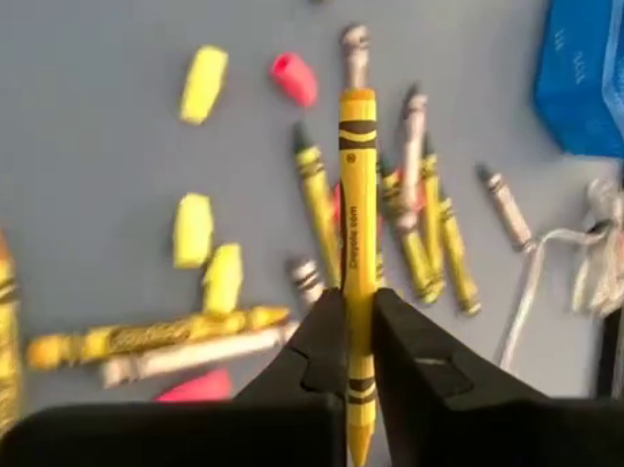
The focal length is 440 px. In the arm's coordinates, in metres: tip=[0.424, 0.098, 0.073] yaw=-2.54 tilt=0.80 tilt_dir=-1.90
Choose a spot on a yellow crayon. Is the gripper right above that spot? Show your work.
Yellow crayon: at (352, 203)
Going straight down, the gripper lands at: (226, 306)
Error right in the image: about -0.009 m (measured in the arm's xy plane; from this camera angle, the point appears right of the landing spot)
Error up in the image: about 0.026 m
Image right, in the arm's axes = (cos(yaw), sin(yaw)) = (cos(-2.54), sin(-2.54)) = (-0.824, -0.566)
Image up, in the arm's axes = (-sin(yaw), cos(yaw)) = (0.566, -0.824)
Move = error right * image right + error up * image up = -0.009 * (-0.824, -0.566) + 0.026 * (0.566, -0.824) = (0.022, -0.016) m
New position = tip + move = (0.424, 0.098) + (0.022, -0.016) = (0.446, 0.082) m
Distance to move = sqrt(0.022^2 + (-0.016)^2) = 0.027 m
Lined up (within 0.02 m)? 0.027 >= 0.02, so no
